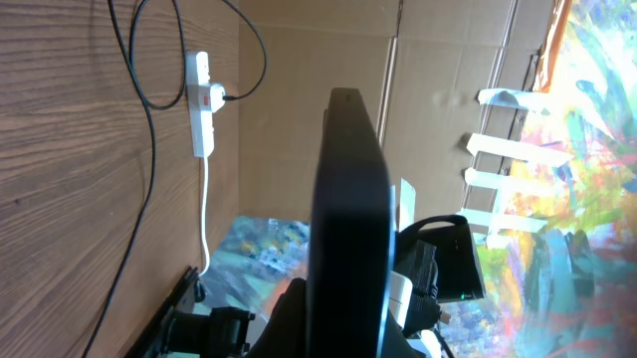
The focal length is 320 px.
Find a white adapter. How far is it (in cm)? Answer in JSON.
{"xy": [204, 92], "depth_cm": 60.8}
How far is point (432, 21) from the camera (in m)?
0.90
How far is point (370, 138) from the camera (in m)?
0.07
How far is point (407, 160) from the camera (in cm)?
103.1
